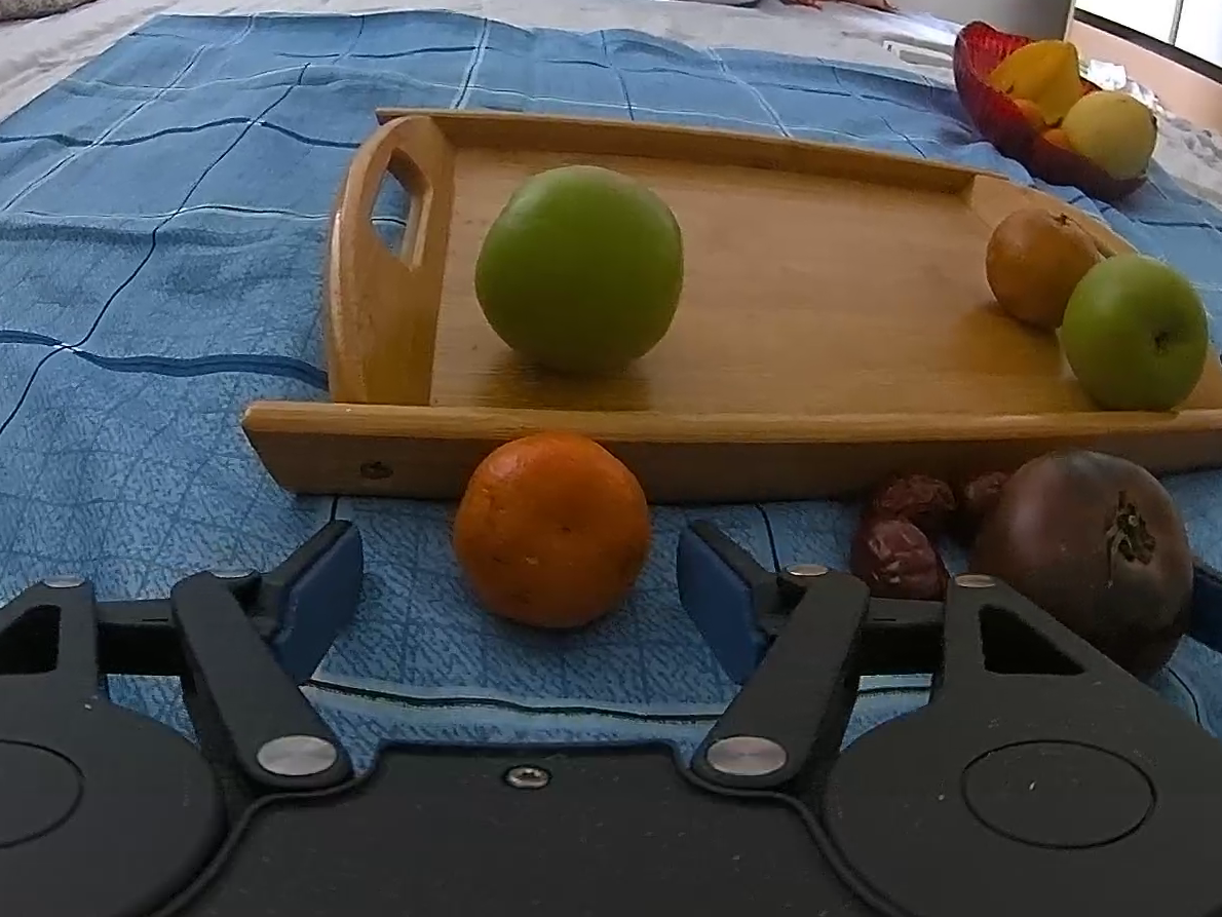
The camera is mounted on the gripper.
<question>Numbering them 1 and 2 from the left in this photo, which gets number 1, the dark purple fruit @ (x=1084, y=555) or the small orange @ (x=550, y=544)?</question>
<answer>The small orange.</answer>
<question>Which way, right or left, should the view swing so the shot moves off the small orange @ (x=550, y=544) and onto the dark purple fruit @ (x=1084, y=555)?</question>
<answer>Right.</answer>
